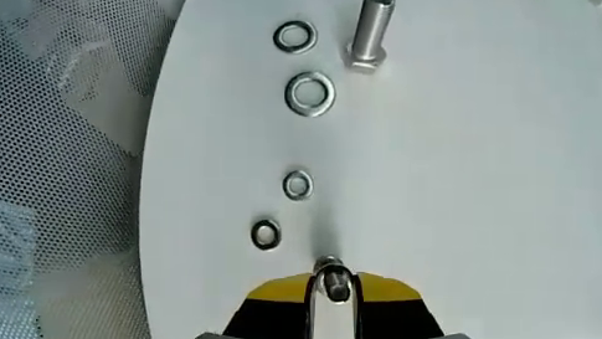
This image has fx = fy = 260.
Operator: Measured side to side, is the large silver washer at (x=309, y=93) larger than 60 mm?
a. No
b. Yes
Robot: a.
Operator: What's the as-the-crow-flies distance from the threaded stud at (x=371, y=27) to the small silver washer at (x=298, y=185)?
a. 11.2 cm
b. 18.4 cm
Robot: a.
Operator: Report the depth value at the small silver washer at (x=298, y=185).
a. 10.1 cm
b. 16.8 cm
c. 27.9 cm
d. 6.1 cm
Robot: b.
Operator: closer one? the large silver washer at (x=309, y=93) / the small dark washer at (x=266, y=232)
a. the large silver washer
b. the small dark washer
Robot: b.
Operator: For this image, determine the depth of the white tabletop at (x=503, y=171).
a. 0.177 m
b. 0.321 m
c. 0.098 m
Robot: a.
